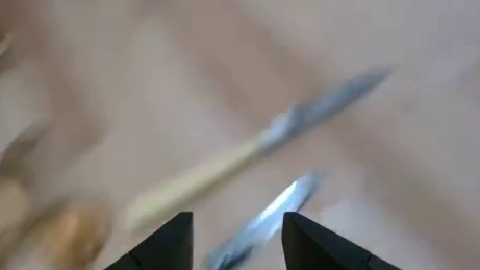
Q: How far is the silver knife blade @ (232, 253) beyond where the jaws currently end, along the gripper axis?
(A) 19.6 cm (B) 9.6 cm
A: (B) 9.6 cm
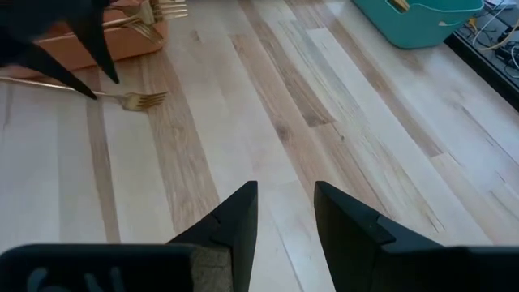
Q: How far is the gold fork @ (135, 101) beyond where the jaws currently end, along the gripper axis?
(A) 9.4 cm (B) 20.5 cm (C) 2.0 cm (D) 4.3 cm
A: (B) 20.5 cm
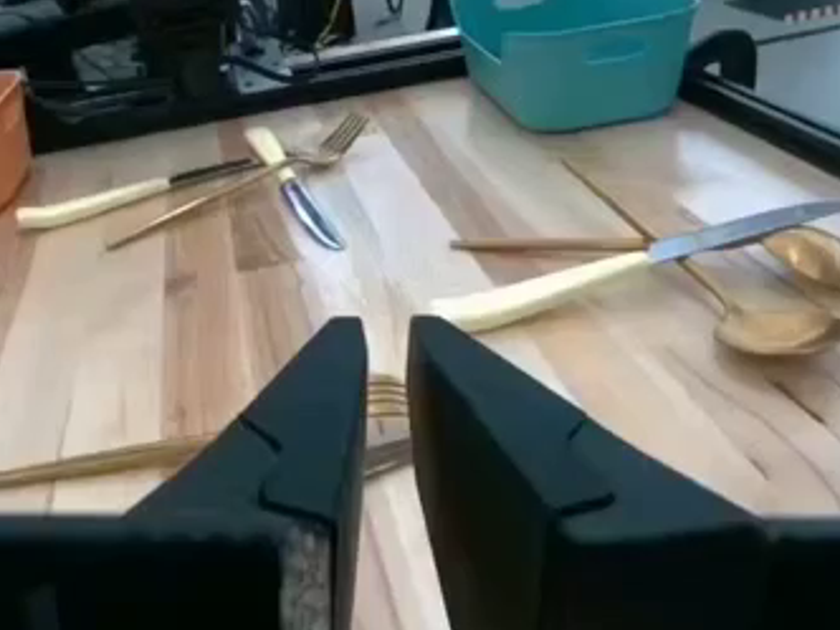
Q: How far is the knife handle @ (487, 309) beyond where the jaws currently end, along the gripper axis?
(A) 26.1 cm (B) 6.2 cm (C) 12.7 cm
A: (A) 26.1 cm
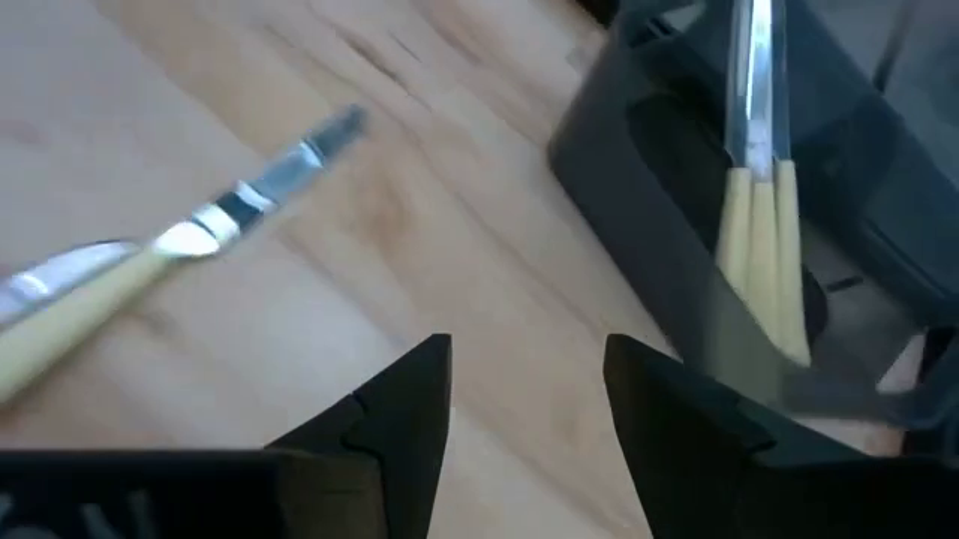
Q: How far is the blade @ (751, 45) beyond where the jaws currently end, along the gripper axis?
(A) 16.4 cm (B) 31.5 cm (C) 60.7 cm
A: (A) 16.4 cm
